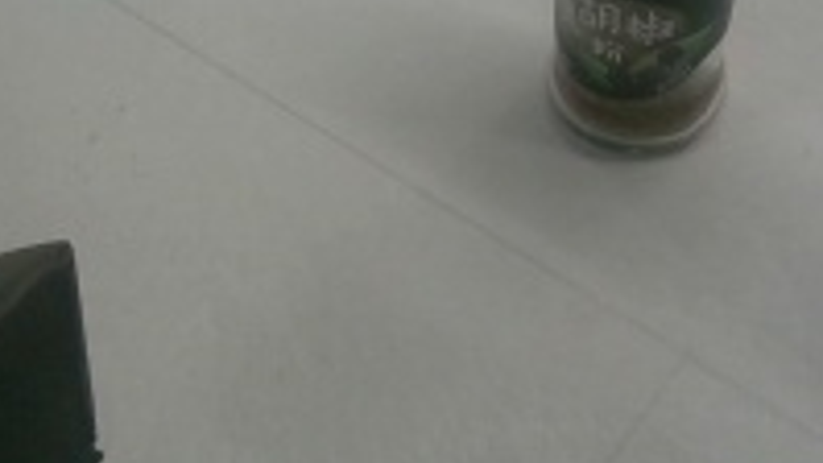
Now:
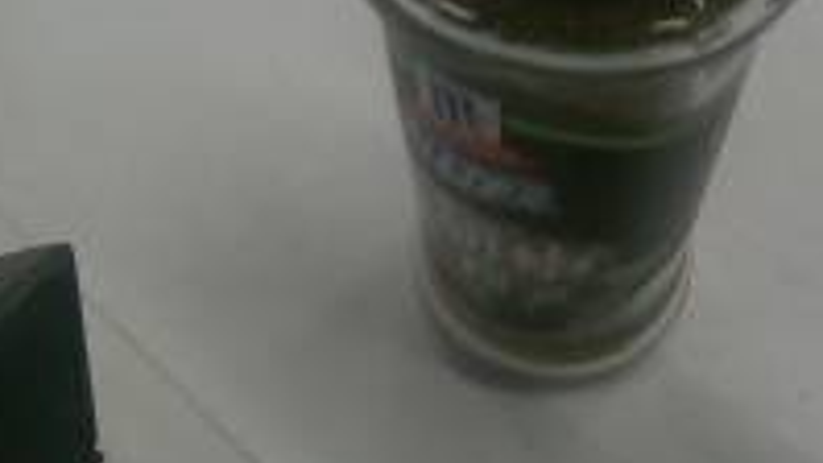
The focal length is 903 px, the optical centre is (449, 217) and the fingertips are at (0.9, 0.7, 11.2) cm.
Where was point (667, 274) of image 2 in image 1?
[715, 63]
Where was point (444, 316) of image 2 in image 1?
[568, 114]
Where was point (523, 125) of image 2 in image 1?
out of view
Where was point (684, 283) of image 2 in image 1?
[723, 85]
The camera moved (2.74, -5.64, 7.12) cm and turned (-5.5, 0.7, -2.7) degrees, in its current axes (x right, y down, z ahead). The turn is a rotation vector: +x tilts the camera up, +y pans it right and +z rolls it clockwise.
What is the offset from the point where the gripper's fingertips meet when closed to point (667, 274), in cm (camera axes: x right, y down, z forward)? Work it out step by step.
In image 1: (715, 63)
Lens distortion: small
Corrected for the turn = (715, 63) rotated by (5.5, -0.7, 2.7) degrees = (718, -14)
Parallax in y = -14 - 274 = -288 px
Pixels from centre = -14 - 217 = -231 px
Depth = (focal length · move down - pixels from centre · move ahead) / parallax = (903 · (-5.64) - (-231) · 7.12) / (-288) = (-5092.92 - (-1644.72)) / (-288) = -3448.2 / (-288) = 12.0 cm
Right of the camera = (x - centre x) · depth / focal length = (667 - 449) · 12.0 / 903 = 2.9 cm
Down from the camera = (y - centre y) · depth / focal length = (274 - 217) · 12.0 / 903 = 0.8 cm
Offset = (right, down, depth) - fingertips = (2.9, 0.8, 12.0) - (0.9, 0.7, 11.2) = (2.0, 0.1, 0.8) cm
Between the fingers? maybe
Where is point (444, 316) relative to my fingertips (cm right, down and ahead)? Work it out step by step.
In image 1: (568, 114)
Lens distortion: small
Corrected for the turn = (568, 114) rotated by (5.5, -0.7, 2.7) degrees = (565, 31)
Parallax in y = 31 - 316 = -285 px
Pixels from centre = 31 - 217 = -186 px
Depth = (focal length · move down - pixels from centre · move ahead) / parallax = (903 · (-5.64) - (-186) · 7.12) / (-285) = (-5092.92 - (-1324.32)) / (-285) = -3768.6 / (-285) = 13.2 cm
Right of the camera = (x - centre x) · depth / focal length = (444 - 449) · 13.2 / 903 = -0.1 cm
Down from the camera = (y - centre y) · depth / focal length = (316 - 217) · 13.2 / 903 = 1.4 cm
Offset = (right, down, depth) - fingertips = (-0.1, 1.4, 13.2) - (0.9, 0.7, 11.2) = (-1.0, 0.7, 2.0) cm
Between the fingers? no
